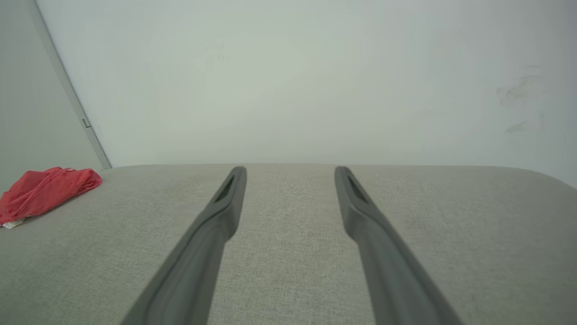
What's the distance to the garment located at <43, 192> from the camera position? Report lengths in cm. 42.2
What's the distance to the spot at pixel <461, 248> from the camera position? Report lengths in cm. 24.6
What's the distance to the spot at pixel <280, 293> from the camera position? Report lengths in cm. 22.1
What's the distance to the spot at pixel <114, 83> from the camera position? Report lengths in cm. 75.9
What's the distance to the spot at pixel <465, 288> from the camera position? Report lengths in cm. 20.5
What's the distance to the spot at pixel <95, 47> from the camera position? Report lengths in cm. 71.7
